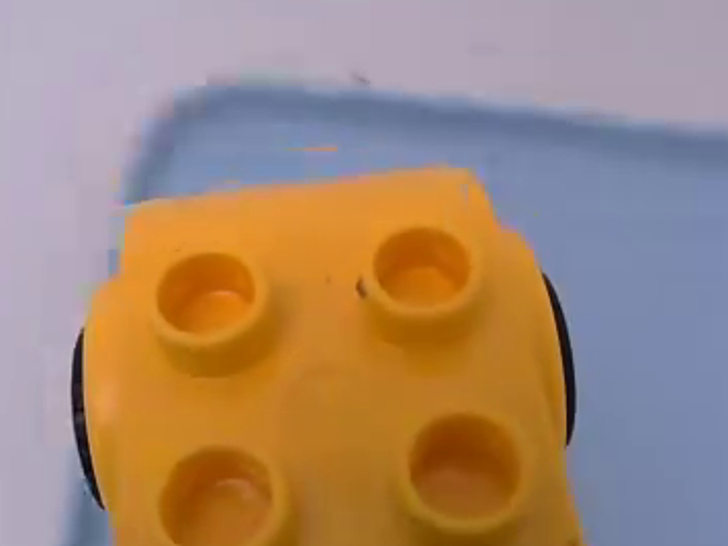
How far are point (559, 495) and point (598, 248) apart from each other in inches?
7.61

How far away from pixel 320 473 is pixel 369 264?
0.021 meters

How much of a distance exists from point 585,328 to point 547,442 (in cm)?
17.5

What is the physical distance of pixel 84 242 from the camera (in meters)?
0.241

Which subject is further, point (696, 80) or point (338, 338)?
point (696, 80)

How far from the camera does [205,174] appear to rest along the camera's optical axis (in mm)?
251

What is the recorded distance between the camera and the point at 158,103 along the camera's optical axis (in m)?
0.267

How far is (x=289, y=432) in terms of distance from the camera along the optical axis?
0.075 metres

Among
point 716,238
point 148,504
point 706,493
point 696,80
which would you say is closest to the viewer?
point 148,504

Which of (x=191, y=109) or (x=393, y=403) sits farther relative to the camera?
(x=191, y=109)

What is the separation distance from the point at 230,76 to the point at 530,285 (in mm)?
210

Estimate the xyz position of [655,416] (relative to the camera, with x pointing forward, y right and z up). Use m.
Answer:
(0.231, 0.086, -0.042)

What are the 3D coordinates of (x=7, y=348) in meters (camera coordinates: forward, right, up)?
(0.224, -0.100, -0.021)

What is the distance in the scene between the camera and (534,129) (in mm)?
272

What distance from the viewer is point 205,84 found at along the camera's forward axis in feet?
0.889

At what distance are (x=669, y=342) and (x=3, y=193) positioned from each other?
20.7cm

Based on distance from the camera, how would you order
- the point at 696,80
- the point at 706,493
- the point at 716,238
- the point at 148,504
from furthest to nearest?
1. the point at 696,80
2. the point at 716,238
3. the point at 706,493
4. the point at 148,504

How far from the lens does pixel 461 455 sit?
75mm

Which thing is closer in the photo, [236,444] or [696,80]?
[236,444]

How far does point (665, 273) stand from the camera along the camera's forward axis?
0.254 m

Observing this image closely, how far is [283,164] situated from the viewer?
0.256 m

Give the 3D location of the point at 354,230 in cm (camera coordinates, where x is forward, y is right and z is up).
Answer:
(8.7, -0.1, 0.4)

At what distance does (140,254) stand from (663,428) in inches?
7.44
